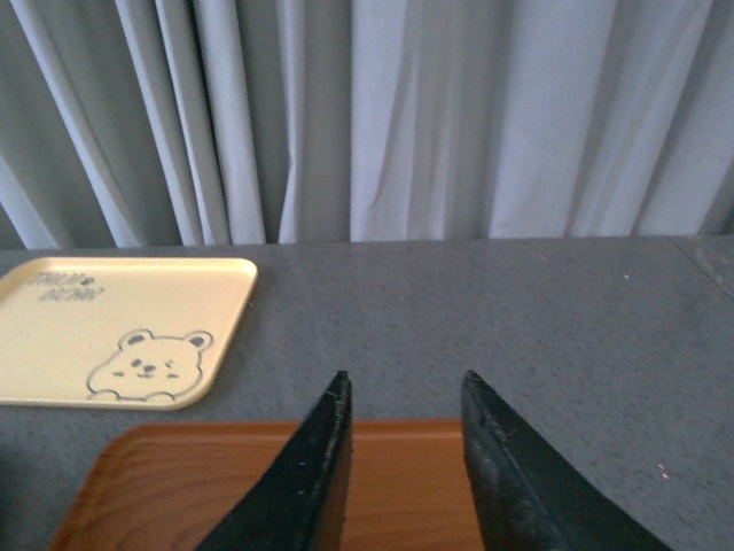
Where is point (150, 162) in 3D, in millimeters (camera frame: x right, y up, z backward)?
(-270, 147, -565)

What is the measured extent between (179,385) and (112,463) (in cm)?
8.2

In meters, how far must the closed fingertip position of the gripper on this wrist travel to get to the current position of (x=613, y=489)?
0.30

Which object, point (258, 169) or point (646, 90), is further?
point (258, 169)

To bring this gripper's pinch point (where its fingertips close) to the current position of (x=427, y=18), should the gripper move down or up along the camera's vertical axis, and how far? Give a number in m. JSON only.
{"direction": "up", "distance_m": 0.272}

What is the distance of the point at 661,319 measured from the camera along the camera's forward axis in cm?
46.1

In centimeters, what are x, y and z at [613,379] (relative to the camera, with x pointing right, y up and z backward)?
(21.5, -8.6, -39.7)

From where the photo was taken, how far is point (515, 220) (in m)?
0.57

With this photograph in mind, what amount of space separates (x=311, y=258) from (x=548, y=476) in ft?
1.69

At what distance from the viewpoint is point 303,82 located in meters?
0.48

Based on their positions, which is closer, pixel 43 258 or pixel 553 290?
pixel 553 290

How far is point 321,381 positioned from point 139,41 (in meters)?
0.38

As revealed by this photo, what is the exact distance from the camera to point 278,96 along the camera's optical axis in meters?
0.51

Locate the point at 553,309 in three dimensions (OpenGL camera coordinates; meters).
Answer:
(0.196, -0.030, -0.479)

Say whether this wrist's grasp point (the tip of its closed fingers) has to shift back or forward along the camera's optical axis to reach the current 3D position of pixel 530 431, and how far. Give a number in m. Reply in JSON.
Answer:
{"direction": "back", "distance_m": 0.023}

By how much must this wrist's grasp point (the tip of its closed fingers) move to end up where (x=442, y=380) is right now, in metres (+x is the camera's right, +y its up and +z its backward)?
(0.058, -0.065, -0.302)

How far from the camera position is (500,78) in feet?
1.63

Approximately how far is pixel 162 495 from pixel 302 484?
312 mm

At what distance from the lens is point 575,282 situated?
0.52 m

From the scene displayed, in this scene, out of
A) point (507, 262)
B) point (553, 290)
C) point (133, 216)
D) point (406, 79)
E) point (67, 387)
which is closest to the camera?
point (67, 387)

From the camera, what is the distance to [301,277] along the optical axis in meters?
0.54

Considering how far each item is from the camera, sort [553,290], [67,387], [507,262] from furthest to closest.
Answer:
[507,262] → [553,290] → [67,387]

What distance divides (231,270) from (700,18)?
54.4cm

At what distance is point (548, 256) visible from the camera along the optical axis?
1.842ft

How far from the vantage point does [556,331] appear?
451mm

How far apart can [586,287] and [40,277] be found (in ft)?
2.12

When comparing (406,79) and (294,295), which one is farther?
(294,295)
